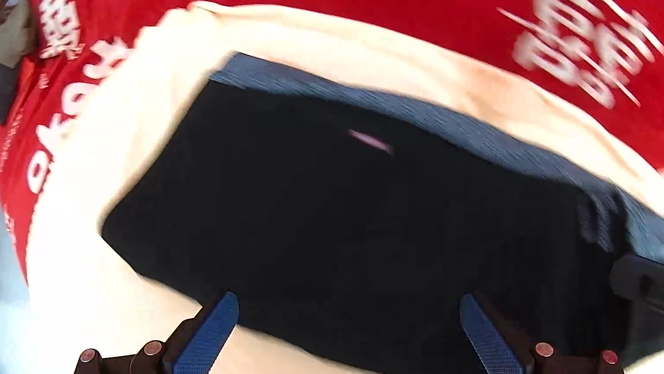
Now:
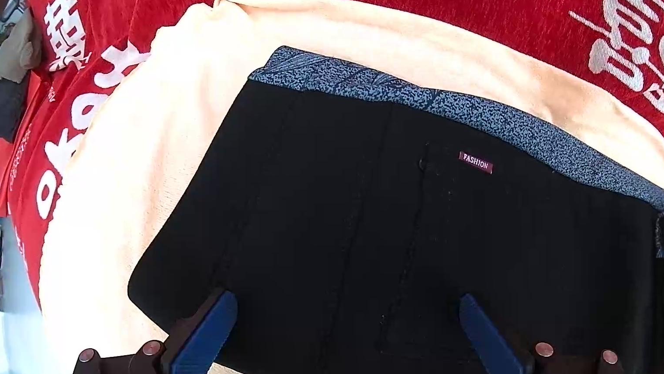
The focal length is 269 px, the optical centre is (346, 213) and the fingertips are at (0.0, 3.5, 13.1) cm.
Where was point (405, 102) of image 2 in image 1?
[338, 100]
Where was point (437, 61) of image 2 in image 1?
[371, 61]
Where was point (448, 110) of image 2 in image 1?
[378, 106]
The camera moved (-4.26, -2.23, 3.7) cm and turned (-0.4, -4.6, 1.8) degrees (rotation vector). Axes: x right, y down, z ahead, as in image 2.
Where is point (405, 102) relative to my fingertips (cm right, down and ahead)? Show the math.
Same point in image 1: (338, 100)
Lens distortion: too large to triangulate
Depth ≈ 18.2 cm
Right of the camera ≈ 4.3 cm
Down from the camera ≈ -8.1 cm
Offset = (right, down, depth) - fingertips = (4.3, -8.1, 18.2) - (0.0, 3.5, 13.1) = (4.3, -11.6, 5.1) cm
Between the fingers? no
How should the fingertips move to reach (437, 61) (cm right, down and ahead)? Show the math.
Same point in image 1: (371, 61)
Lens distortion: too large to triangulate
Depth ≈ 20.7 cm
Right of the camera ≈ 8.4 cm
Down from the camera ≈ -13.8 cm
Offset = (right, down, depth) - fingertips = (8.4, -13.8, 20.7) - (0.0, 3.5, 13.1) = (8.4, -17.3, 7.6) cm
Between the fingers? no
